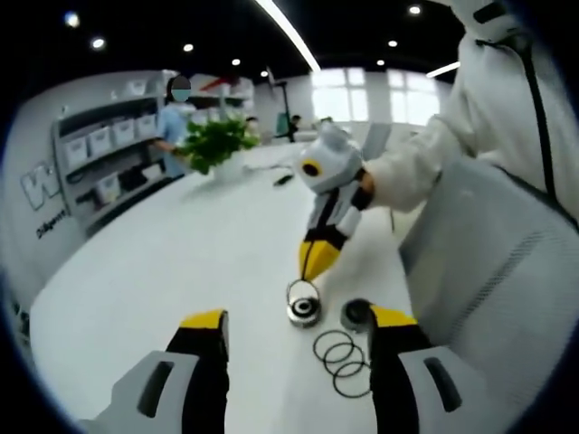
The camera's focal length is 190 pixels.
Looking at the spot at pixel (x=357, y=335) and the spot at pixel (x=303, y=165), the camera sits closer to the spot at pixel (x=357, y=335).
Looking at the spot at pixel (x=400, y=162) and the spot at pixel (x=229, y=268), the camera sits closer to the spot at pixel (x=400, y=162).
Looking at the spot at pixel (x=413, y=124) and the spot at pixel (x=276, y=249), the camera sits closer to the spot at pixel (x=276, y=249).
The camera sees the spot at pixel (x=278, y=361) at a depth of 16.9 centimeters.
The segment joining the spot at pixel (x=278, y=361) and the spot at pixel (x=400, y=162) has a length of 31.5 centimeters.
